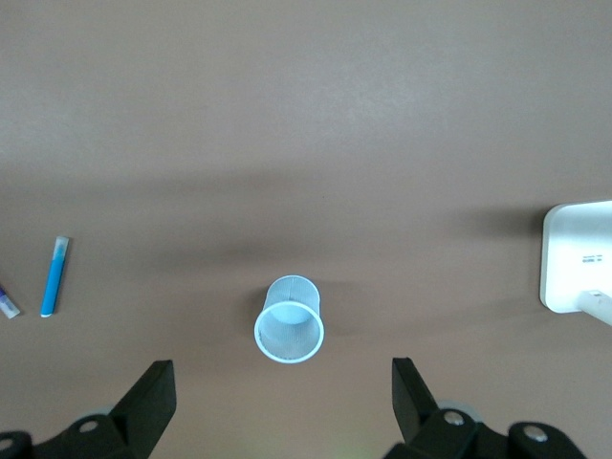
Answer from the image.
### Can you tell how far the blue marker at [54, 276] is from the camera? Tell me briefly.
Looks like 0.545 m.

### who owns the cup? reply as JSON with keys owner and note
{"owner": null, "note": "can't tell who owns it from a photo"}

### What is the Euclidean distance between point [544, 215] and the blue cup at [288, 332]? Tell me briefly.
Roughly 0.413 m in a straight line.

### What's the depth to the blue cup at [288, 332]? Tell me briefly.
0.549 m or so.

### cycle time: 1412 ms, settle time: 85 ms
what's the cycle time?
1412 ms

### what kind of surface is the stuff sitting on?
A plain, smooth greyish-beige surface

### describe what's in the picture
A light blue cup sits on a plain surface between two black gripper fingers, with two pen-like items at the left and part of a white object at the right edge.

